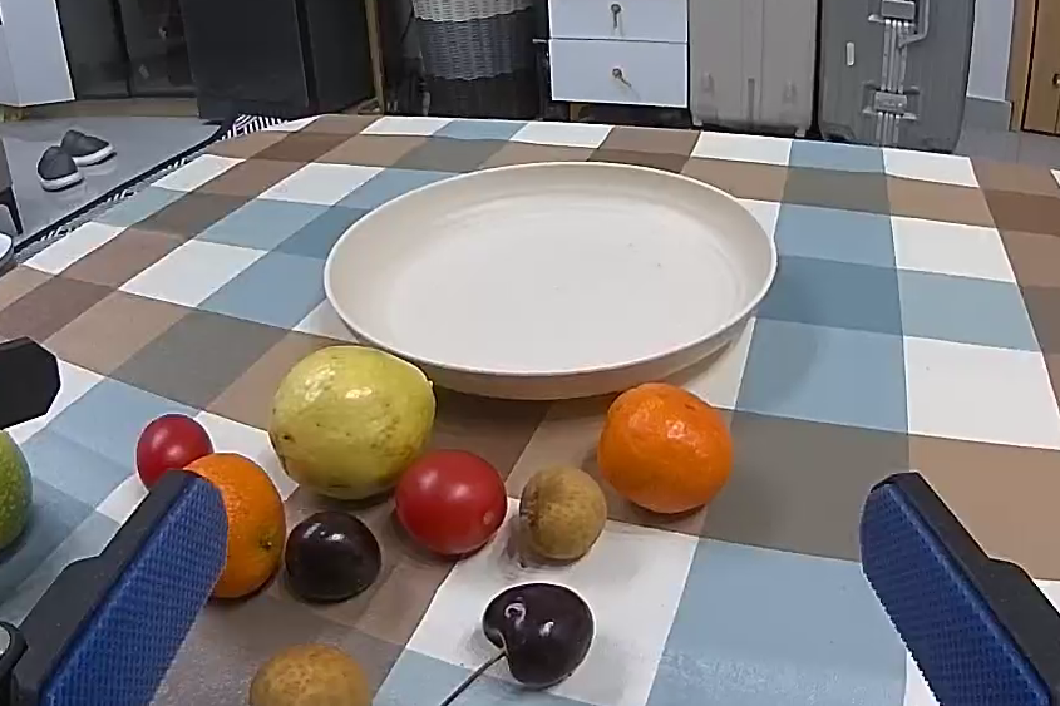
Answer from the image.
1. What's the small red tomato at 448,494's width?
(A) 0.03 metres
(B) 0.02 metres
(A) 0.03 metres
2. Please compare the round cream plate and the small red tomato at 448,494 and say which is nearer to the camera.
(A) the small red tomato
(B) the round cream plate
(A) the small red tomato
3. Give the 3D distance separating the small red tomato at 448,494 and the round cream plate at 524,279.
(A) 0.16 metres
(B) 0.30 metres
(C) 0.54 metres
(A) 0.16 metres
